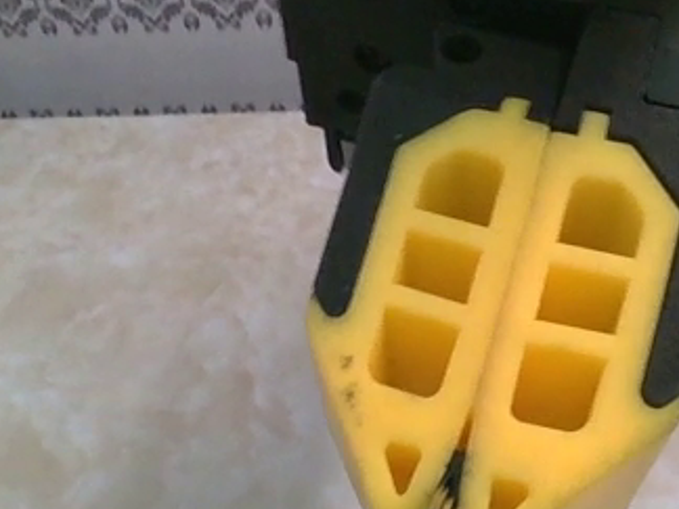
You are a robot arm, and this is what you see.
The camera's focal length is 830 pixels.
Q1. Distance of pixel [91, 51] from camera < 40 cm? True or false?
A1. False.

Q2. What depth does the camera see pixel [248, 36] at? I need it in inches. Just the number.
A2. 26.7

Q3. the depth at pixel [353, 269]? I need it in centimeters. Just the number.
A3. 11.1

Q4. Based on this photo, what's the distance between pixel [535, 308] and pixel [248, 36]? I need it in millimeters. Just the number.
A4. 608

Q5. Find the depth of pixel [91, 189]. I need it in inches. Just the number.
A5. 21.8

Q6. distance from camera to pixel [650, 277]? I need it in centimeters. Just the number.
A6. 10.2

